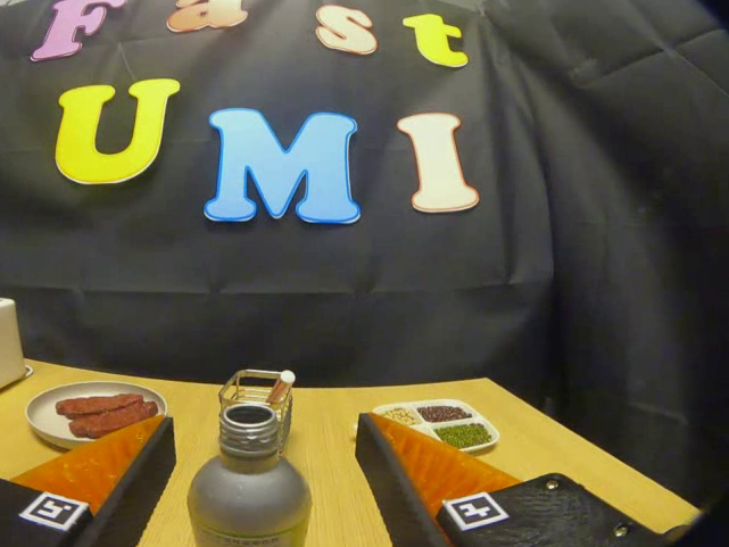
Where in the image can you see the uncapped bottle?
[248,516]

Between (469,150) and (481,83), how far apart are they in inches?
10.78

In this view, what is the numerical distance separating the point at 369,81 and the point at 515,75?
0.478 m

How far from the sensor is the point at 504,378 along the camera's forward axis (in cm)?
84.7

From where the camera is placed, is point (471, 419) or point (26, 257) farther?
point (26, 257)

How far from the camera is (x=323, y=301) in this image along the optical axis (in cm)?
76.8

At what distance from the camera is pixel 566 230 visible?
811mm

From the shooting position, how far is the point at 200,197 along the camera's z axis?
0.708 m

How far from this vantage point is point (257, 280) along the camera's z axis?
735 mm

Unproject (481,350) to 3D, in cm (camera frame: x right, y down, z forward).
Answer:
(28.5, 20.3, 84.0)

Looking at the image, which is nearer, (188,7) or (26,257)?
(26,257)

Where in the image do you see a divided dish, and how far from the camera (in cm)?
(440, 423), 47.8 cm

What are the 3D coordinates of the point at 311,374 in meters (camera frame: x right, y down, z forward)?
(-0.106, 0.246, 0.759)

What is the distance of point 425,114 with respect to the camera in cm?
84.9

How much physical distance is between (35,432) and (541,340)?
1.024 m

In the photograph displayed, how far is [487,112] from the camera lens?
88.6cm

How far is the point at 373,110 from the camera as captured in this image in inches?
32.26

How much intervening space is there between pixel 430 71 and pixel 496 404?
36.02 inches
